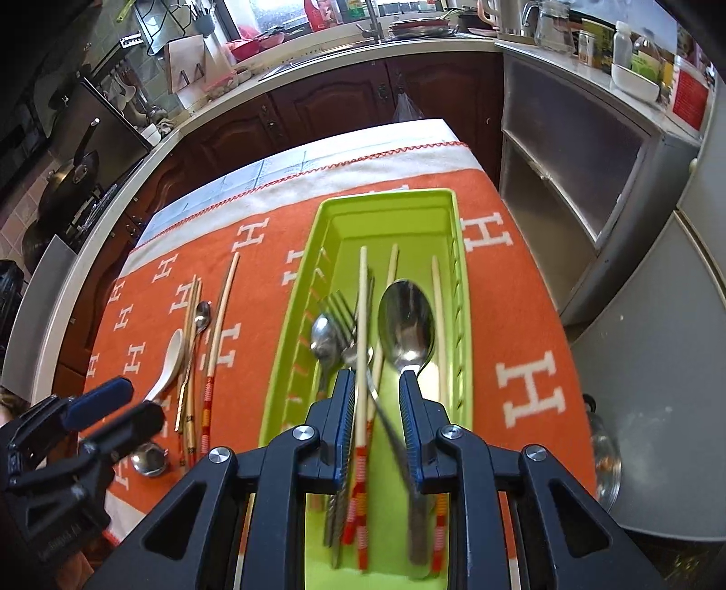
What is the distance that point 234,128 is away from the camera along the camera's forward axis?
698 millimetres

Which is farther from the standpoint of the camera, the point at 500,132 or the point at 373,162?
the point at 500,132

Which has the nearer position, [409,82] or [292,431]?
[292,431]

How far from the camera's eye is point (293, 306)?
0.610ft

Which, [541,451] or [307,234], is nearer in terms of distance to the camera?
[541,451]

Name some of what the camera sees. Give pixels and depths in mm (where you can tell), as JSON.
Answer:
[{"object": "big steel spoon", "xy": [406, 327], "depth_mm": 188}, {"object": "smaller spoon", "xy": [323, 341], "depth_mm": 203}, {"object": "lime-green cutlery tray", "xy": [458, 213]}, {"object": "chopstick", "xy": [362, 318], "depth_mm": 199}]

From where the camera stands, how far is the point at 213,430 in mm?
199

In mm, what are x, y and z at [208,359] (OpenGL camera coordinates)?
(-162, -46, -235)

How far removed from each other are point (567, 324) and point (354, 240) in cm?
79.2

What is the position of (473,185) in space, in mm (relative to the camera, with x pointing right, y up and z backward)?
(112, 143, -280)

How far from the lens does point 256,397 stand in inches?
8.18

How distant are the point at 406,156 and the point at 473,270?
210 millimetres

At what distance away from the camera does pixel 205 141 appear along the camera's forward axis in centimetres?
70.7

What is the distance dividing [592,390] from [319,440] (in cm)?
79.4

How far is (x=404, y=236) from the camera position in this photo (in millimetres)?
255

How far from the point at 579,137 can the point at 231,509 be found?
737 mm

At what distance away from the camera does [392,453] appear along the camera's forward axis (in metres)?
0.164

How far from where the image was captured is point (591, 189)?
0.423 m
